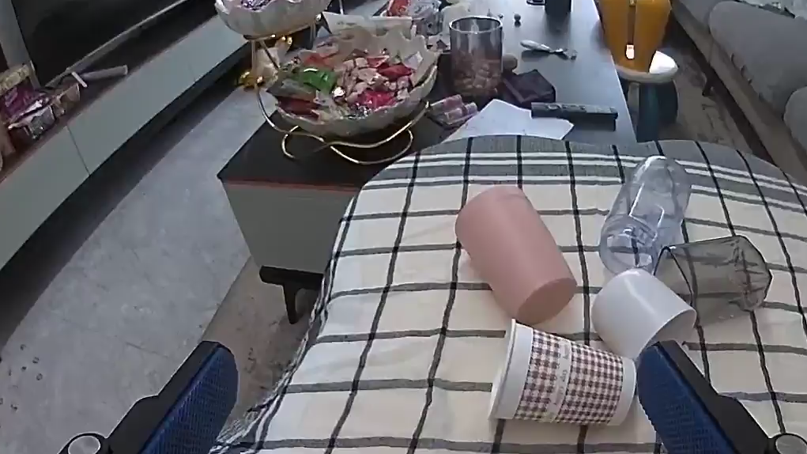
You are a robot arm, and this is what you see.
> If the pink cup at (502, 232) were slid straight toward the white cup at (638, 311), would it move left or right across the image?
right
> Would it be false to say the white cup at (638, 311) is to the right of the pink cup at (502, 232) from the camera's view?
no
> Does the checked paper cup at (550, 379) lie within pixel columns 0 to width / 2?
no
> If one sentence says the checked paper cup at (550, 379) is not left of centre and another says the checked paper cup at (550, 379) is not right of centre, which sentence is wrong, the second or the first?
the second
